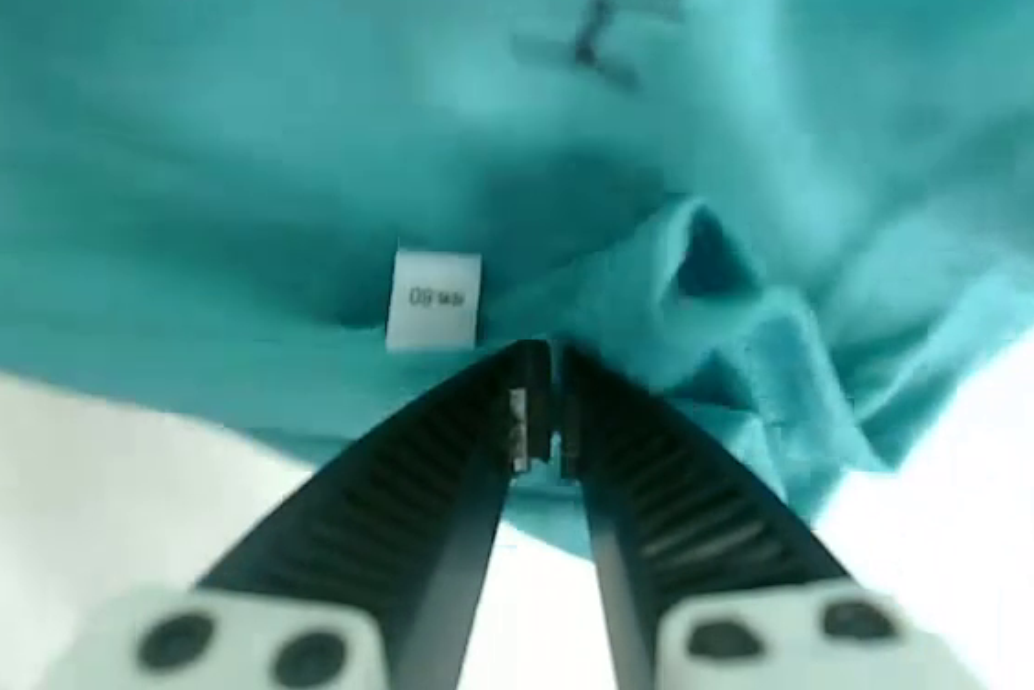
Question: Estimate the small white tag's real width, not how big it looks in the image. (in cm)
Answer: approximately 1.5 cm

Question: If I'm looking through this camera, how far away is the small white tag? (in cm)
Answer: approximately 14.0 cm

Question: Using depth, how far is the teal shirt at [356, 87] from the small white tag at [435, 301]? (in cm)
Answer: approximately 3.7 cm

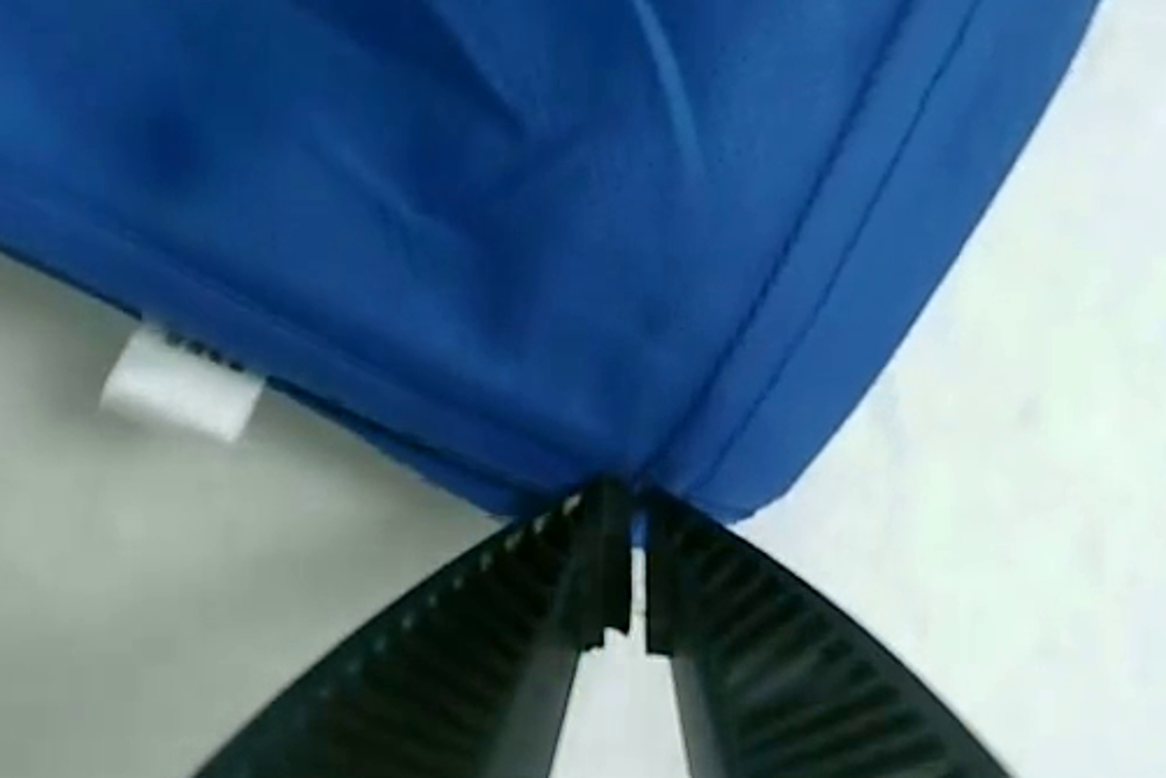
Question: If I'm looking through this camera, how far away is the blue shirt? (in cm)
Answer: approximately 12.8 cm

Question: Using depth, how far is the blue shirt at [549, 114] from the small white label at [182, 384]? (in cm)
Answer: approximately 5.3 cm

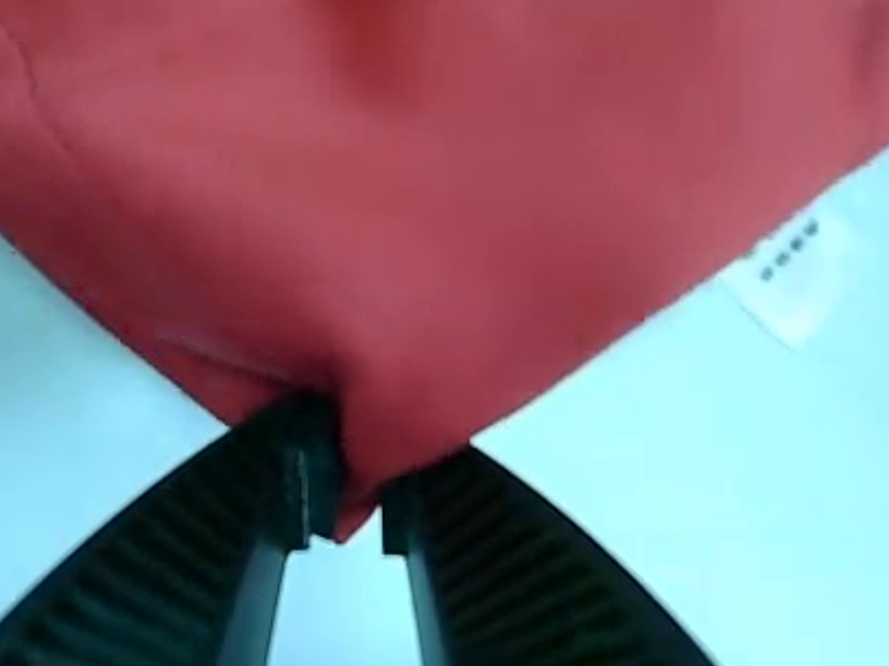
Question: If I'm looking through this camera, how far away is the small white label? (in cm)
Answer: approximately 14.6 cm

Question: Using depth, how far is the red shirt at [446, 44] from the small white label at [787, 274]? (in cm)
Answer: approximately 6.3 cm

